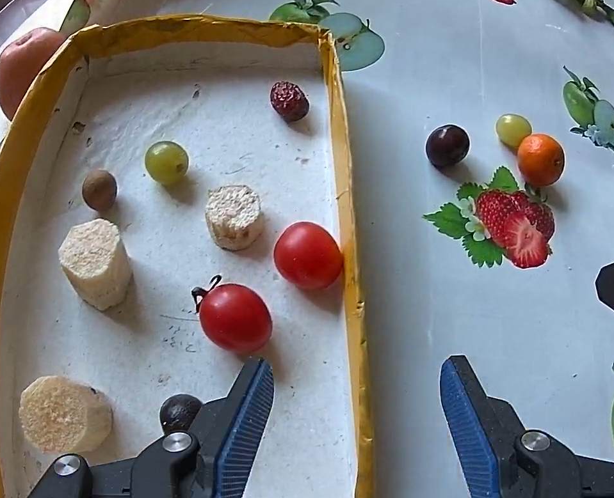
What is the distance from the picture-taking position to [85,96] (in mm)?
238

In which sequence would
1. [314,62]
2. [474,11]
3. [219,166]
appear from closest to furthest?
1. [219,166]
2. [314,62]
3. [474,11]

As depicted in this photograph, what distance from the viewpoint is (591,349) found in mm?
189

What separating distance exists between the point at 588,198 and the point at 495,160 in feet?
0.28

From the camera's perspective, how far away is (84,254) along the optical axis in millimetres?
164

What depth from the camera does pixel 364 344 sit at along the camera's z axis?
15.2 cm

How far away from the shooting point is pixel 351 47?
0.27 m

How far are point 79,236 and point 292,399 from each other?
0.13 metres

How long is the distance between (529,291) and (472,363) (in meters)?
0.06

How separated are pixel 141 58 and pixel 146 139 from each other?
0.07m

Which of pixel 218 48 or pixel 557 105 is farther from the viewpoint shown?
pixel 557 105

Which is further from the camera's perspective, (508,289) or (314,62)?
(314,62)

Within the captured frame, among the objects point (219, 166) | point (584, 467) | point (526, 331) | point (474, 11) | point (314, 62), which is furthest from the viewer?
point (474, 11)

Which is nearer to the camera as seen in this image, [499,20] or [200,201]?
[200,201]

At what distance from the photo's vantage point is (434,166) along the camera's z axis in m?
0.24

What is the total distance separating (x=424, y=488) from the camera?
0.517 ft

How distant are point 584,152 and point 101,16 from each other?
1.397ft

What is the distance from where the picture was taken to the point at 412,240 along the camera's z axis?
0.706ft

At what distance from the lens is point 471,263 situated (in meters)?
0.21

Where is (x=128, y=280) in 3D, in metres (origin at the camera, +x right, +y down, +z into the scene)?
(-0.092, 0.015, 0.188)

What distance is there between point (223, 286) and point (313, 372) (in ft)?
0.19

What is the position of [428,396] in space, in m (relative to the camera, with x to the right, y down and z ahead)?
(0.059, 0.073, 0.179)

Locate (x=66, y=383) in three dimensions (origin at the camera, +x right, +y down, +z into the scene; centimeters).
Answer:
(-10.7, 5.7, 14.3)
